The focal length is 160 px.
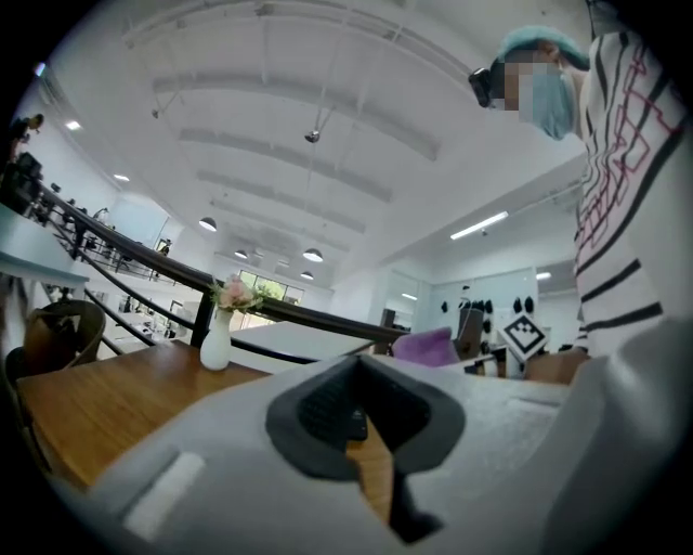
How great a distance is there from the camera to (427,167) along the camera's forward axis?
264.2cm

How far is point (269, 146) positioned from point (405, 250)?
153.79 inches

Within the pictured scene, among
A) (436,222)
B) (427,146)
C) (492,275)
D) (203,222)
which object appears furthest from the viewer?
(203,222)

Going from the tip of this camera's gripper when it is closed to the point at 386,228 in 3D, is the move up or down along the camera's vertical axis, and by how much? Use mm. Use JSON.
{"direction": "up", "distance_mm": 1194}

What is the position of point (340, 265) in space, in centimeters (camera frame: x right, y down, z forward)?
(-51.2, -52.3, 671.8)

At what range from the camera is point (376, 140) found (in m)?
2.460

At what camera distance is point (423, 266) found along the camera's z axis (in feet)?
15.200

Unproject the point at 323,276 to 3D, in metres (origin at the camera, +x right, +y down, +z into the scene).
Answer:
(-1.246, -0.031, 6.790)

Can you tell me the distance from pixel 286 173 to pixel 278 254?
3.380 m

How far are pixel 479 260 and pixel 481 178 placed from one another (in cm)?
247.6

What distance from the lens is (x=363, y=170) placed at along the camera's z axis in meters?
3.236

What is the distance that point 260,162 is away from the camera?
10.882 feet

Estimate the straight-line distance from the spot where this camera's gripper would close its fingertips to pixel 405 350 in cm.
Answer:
20.7

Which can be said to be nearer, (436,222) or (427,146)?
(436,222)

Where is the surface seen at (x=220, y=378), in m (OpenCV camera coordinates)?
(-0.433, 0.331, 0.399)

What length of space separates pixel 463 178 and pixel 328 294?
19.783 feet

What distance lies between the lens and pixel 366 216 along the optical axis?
462.8cm

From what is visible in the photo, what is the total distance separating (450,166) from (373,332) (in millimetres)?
2597

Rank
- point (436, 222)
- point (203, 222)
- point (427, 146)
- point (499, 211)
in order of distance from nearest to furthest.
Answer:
point (499, 211), point (436, 222), point (427, 146), point (203, 222)

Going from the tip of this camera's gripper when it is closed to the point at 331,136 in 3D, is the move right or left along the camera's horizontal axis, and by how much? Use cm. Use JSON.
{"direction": "left", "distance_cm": 41.0}

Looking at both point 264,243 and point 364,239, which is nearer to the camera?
point 364,239

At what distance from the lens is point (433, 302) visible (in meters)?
4.290

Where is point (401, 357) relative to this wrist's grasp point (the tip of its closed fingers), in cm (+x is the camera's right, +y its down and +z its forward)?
(8.1, 9.3, 16.9)

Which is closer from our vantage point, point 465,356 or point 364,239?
point 465,356

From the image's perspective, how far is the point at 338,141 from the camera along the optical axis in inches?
103.88

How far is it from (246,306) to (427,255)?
499.7 centimetres

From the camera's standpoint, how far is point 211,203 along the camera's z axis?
4520 millimetres
